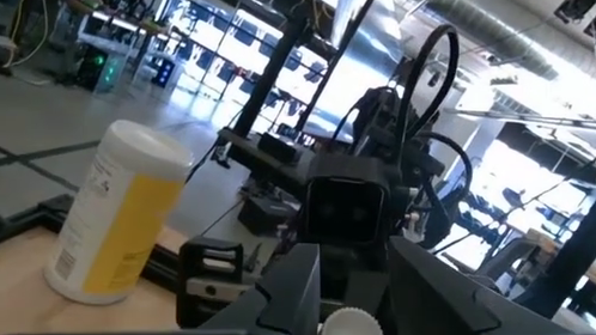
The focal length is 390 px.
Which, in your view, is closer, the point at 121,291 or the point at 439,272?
the point at 439,272

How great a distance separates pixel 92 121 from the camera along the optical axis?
3713mm

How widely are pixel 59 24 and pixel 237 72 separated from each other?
1.922 metres

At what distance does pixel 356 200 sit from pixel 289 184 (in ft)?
2.858

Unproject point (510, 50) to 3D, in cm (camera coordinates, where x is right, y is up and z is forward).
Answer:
(224.8, 123.5, 402.8)

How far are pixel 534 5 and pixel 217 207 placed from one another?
11.474 ft

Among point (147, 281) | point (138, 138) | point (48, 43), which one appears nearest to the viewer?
point (138, 138)

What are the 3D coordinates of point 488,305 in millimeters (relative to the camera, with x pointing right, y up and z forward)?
(33, -24, 64)

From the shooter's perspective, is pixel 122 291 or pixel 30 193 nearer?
pixel 122 291

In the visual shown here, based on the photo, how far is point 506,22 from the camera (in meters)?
3.686

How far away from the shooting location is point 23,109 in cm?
317.4

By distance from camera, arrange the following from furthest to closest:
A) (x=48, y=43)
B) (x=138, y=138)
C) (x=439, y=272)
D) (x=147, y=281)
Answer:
(x=48, y=43), (x=147, y=281), (x=138, y=138), (x=439, y=272)

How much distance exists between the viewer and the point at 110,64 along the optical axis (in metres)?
4.562

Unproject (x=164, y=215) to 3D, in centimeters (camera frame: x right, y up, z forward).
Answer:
(-16.8, -6.2, 49.5)

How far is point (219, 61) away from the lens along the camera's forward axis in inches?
194.32

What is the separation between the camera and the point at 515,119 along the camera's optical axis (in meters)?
4.539

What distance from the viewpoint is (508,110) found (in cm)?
466.2

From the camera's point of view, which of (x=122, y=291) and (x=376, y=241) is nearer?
(x=376, y=241)

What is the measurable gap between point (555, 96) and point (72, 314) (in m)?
5.185

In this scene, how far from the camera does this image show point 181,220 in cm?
277.0

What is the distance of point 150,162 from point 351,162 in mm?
282

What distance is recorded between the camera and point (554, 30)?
369.1cm

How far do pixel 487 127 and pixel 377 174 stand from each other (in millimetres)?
5103
